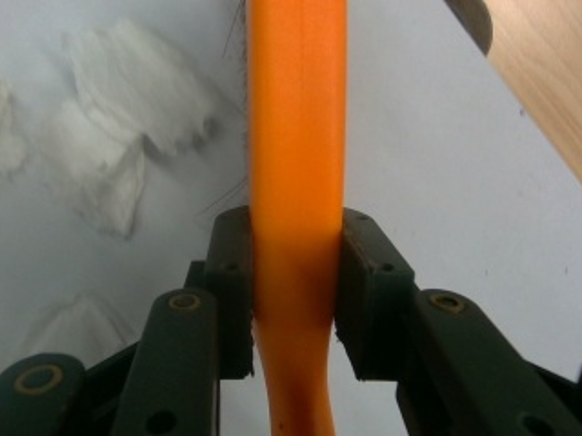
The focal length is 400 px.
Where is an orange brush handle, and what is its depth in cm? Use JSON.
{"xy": [297, 29], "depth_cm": 8.2}
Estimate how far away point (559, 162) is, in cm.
19.9
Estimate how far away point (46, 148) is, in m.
0.141
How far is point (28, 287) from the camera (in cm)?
14.3
